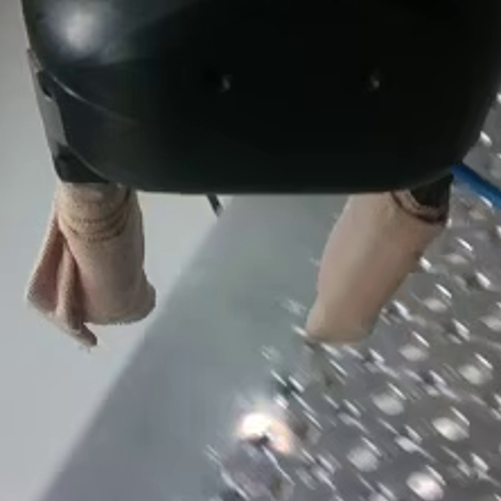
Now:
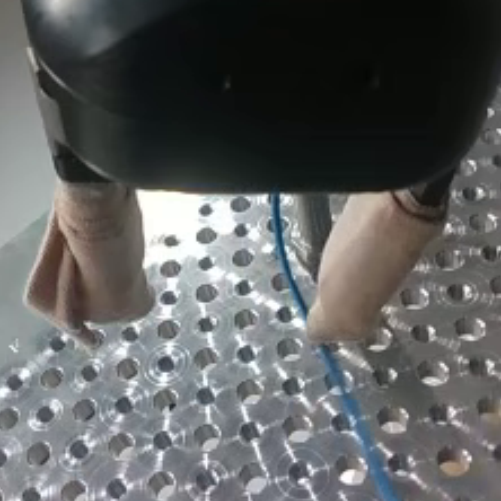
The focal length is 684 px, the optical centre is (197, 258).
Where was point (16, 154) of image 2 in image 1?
out of view
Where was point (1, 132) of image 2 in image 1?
out of view
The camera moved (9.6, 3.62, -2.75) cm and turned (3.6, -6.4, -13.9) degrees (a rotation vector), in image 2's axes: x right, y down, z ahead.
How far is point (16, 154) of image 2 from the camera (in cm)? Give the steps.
In image 1: out of view, so can't triangulate
Depth by eye ≈ 147.9 cm
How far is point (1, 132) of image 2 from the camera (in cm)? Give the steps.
In image 1: out of view, so can't triangulate
Depth by eye ≈ 154.5 cm
